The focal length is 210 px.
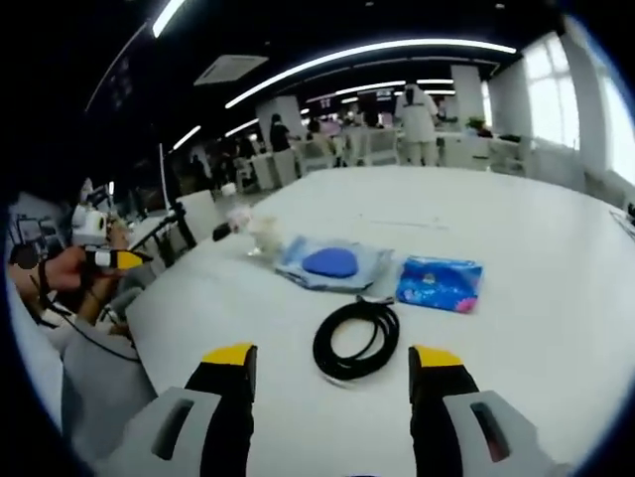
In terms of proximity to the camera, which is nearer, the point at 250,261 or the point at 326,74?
the point at 250,261

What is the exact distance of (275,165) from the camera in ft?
11.561

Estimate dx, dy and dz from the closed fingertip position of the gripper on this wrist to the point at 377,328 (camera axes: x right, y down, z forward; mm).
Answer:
(52, 44, 120)

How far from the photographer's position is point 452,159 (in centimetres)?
230.0

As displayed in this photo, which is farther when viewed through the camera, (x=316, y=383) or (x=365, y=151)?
(x=365, y=151)

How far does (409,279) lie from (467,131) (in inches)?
132.90

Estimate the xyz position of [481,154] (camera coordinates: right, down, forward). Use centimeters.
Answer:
(214.1, -131.7, 212.6)

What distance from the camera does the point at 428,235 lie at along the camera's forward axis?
0.409 metres

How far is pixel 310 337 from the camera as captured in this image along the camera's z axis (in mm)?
267

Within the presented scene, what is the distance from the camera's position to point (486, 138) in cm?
198.6

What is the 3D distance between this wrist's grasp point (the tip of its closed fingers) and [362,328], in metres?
0.148

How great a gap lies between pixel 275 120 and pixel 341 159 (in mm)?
1312

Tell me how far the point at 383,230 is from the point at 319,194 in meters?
0.382

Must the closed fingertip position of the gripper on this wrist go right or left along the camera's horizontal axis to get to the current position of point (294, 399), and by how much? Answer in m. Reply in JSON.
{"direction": "left", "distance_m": 0.049}

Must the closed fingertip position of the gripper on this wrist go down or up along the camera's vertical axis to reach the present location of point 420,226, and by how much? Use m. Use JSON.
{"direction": "up", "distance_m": 0.109}

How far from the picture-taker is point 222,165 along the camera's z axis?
4012 mm

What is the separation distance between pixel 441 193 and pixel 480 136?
2861 millimetres

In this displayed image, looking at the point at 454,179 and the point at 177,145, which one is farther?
the point at 177,145

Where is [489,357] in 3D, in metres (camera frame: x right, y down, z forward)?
(0.193, 0.128, 0.171)

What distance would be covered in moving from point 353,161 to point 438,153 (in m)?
1.162

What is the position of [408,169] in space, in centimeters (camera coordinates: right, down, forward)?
(37.3, -36.8, 87.2)

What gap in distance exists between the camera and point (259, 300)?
0.348m

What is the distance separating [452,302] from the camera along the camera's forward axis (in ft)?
0.816

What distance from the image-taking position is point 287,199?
2.662 ft

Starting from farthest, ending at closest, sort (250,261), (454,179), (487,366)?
(454,179) → (250,261) → (487,366)

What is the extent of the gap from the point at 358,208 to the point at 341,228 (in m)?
0.118

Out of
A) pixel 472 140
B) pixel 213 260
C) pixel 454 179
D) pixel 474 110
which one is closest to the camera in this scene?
pixel 213 260
